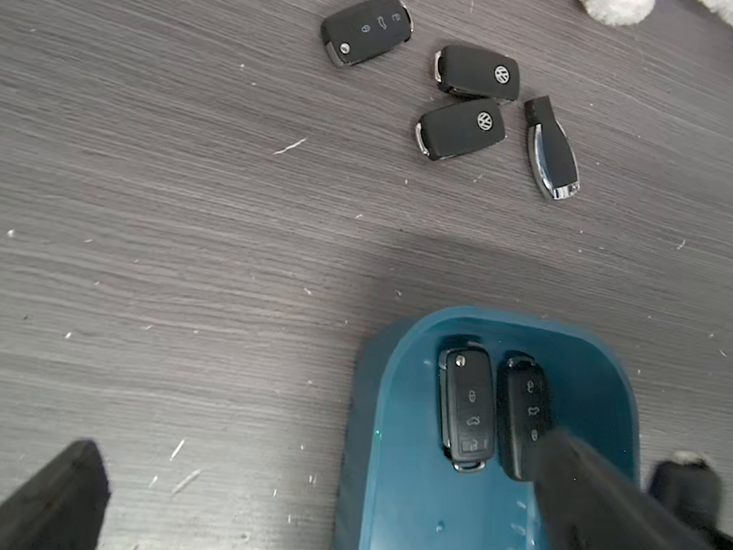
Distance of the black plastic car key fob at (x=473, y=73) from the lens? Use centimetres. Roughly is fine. The distance from the camera to the black plastic car key fob at (x=473, y=73) is 34 centimetres.
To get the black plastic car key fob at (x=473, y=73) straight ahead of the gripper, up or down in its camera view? Aiming the end effector at the black plastic car key fob at (x=473, y=73) requires, in the camera image, a move up.
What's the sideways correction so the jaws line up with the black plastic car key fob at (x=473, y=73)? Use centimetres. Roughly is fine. Taken left-right from the claw, the black plastic car key fob at (x=473, y=73) is located 12 centimetres to the right.
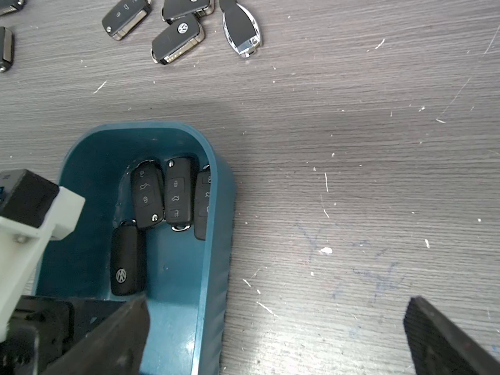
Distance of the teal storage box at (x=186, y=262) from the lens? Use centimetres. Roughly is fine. The distance from the camera to the teal storage box is 26 centimetres.
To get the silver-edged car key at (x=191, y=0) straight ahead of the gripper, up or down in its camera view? Aiming the end effector at the silver-edged car key at (x=191, y=0) requires, in the camera image, a move up.
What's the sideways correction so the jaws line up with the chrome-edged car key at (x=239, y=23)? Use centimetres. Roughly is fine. Taken left-right from the claw, the chrome-edged car key at (x=239, y=23) is located 5 centimetres to the left.
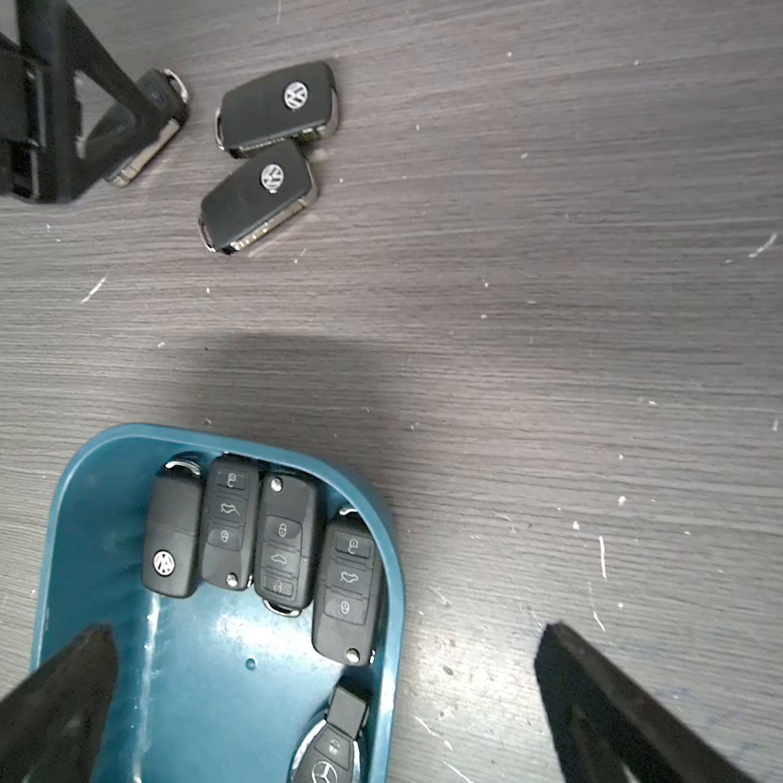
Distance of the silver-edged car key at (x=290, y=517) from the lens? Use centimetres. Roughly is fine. The distance from the camera to the silver-edged car key at (x=290, y=517) is 21 centimetres.
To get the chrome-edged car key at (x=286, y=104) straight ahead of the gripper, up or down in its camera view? Aiming the end effector at the chrome-edged car key at (x=286, y=104) requires, in the camera image, a move up.
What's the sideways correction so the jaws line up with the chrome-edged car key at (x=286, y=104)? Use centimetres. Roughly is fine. Taken left-right from the claw, the chrome-edged car key at (x=286, y=104) is located 3 centimetres to the left.
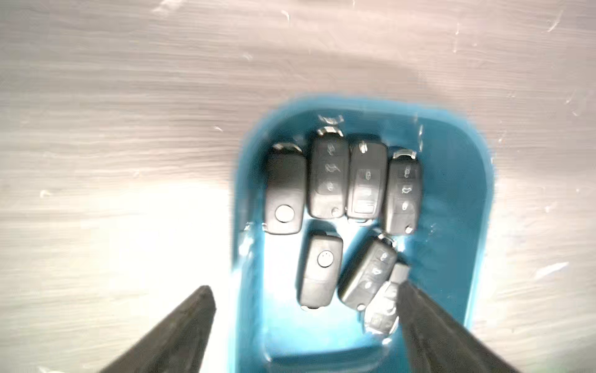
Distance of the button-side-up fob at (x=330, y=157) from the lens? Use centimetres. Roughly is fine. The distance from the camera to the button-side-up fob at (x=330, y=157) is 16 centimetres.
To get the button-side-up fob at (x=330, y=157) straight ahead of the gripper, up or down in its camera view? Aiming the end effector at the button-side-up fob at (x=330, y=157) requires, in the camera image, a move up.
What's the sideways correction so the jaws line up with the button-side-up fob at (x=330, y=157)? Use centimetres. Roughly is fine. Taken left-right from the claw, the button-side-up fob at (x=330, y=157) is located 2 centimetres to the right.
